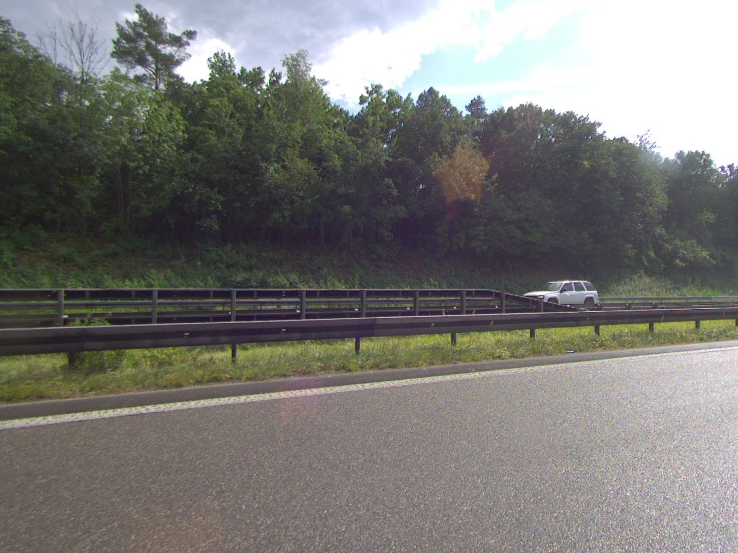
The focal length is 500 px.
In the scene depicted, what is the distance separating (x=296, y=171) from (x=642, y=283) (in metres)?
36.6

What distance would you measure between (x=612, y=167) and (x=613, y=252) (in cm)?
854

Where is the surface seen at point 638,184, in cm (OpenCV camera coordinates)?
(2735, -899, 4892)

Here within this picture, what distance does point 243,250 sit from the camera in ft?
117

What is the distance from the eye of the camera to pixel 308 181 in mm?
36846

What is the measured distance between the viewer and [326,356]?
7.55 m

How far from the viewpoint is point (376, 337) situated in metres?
10.2

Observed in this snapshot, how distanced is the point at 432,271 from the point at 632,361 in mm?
32263

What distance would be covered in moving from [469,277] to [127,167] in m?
25.8

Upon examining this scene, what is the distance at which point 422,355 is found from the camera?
8.15 m

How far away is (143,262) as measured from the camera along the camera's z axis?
31867mm

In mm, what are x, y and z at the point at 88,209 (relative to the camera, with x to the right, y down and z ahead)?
(-17634, -4046, 32875)

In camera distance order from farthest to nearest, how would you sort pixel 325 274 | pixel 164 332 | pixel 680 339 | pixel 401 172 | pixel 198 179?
pixel 401 172 > pixel 325 274 > pixel 198 179 > pixel 680 339 > pixel 164 332

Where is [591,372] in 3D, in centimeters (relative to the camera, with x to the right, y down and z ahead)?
(328, 136, 716)

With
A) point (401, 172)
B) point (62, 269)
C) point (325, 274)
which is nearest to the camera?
point (62, 269)

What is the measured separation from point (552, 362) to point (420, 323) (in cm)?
225

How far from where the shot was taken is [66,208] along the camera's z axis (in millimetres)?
33284

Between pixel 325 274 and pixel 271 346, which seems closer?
pixel 271 346

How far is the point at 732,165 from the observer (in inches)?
2536

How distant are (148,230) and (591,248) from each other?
39.2 metres

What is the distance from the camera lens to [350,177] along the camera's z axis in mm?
39343

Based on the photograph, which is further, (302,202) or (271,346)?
(302,202)

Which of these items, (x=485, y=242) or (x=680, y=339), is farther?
(x=485, y=242)
